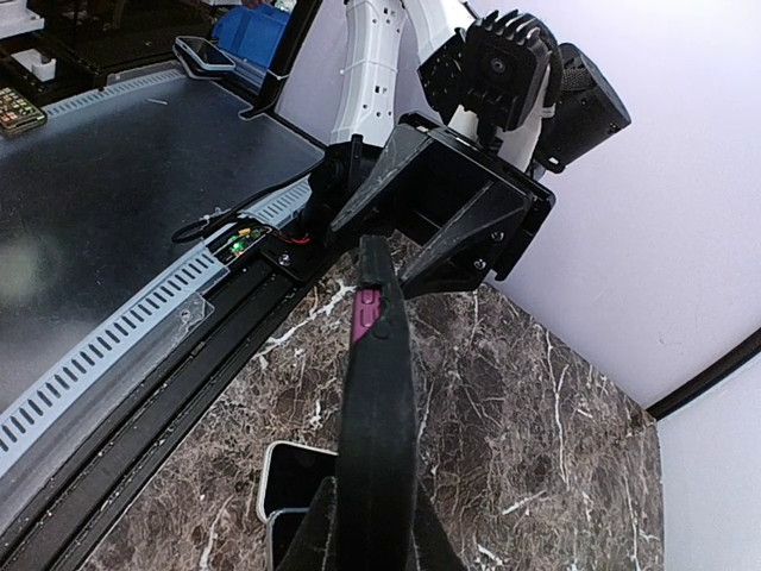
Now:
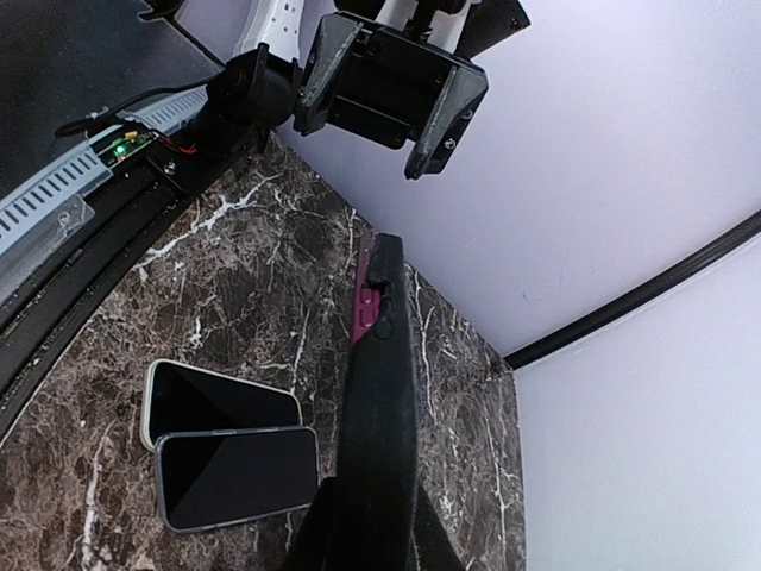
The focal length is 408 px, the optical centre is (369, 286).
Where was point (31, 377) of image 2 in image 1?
[156, 455]
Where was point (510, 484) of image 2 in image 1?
[649, 547]
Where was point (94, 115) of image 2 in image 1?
[207, 218]
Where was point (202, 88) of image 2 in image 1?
[306, 180]
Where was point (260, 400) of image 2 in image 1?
hidden
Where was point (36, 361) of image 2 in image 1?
[161, 441]
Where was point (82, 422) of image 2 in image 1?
[202, 496]
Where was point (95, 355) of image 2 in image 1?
[217, 437]
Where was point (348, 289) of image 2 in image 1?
[475, 359]
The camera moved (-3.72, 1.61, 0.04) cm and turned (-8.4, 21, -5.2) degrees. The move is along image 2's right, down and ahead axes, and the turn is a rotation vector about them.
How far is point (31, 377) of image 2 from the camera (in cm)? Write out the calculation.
In image 1: (156, 455)
Lens distortion: too large to triangulate
Estimated depth ≈ 21.1 cm
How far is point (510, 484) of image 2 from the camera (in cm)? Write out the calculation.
In image 1: (649, 547)
Lens distortion: too large to triangulate
Estimated depth ≈ 61.9 cm
